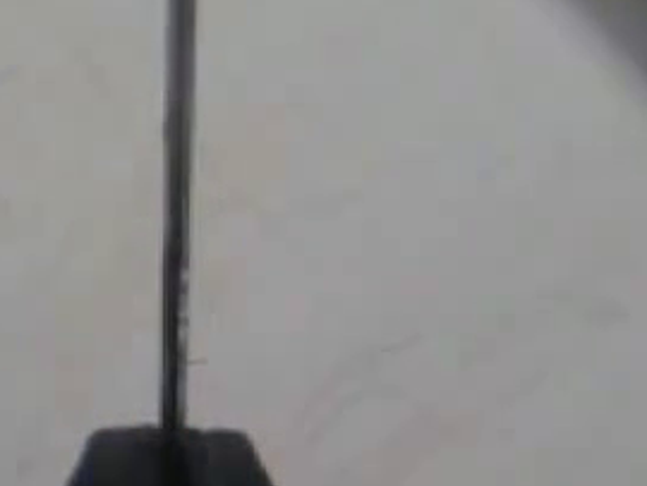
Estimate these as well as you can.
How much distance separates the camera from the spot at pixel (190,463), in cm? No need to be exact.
11
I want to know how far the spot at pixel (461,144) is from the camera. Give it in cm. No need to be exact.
29
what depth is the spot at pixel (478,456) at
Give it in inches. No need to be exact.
12
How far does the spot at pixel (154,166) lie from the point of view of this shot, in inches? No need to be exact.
11
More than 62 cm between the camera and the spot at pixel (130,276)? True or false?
false
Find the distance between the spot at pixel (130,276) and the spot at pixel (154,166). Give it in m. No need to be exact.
0.03
